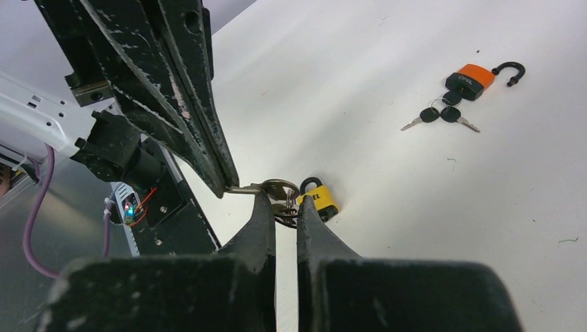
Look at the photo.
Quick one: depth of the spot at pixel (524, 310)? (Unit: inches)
Roughly 11.1 in.
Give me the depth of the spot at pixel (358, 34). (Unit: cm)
It's 54.1 cm away.
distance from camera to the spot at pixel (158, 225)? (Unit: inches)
Approximately 18.8 in.
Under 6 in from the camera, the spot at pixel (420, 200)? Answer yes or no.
No.
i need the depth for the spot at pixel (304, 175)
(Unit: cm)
Approximately 43.6 cm.
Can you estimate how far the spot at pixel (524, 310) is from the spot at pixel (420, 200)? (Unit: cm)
approx 14.1 cm
